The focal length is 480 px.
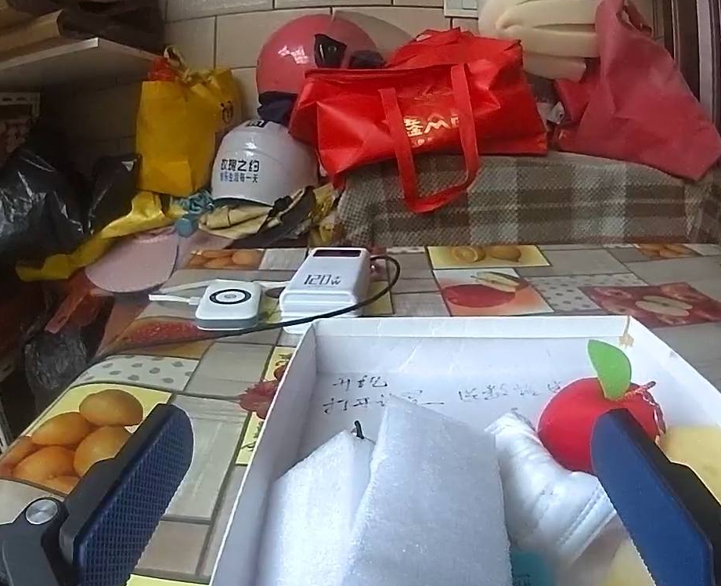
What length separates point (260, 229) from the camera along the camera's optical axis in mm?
811

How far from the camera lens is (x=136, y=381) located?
1.084 feet

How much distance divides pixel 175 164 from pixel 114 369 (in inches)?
23.53

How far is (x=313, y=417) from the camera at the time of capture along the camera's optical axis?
29.8 cm

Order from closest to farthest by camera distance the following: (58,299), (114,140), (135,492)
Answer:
(135,492)
(58,299)
(114,140)

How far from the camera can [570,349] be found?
1.091 feet

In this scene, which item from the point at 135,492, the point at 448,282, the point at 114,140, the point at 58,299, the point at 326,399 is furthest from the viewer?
the point at 114,140

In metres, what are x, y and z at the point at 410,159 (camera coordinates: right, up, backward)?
(0.076, 0.205, -0.719)

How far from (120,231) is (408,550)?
0.865 m

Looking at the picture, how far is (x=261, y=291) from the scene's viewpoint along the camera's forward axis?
50.1 centimetres

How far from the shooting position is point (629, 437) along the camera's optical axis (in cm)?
8.8

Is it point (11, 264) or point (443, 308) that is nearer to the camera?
point (443, 308)

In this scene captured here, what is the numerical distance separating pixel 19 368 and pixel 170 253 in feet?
1.650

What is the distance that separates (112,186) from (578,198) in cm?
84.9

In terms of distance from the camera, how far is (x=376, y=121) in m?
0.722

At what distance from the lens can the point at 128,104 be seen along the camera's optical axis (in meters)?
0.991

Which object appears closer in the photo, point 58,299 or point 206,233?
point 206,233

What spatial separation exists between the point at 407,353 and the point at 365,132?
0.475 m

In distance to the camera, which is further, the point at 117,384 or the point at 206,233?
the point at 206,233

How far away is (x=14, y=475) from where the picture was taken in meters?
0.217

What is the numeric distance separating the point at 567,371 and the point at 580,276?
0.850ft

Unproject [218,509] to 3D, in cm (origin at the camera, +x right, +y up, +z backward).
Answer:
(-7.3, -11.0, -22.1)

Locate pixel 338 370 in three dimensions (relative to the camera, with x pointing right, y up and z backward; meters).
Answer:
(-0.016, -0.057, -0.353)
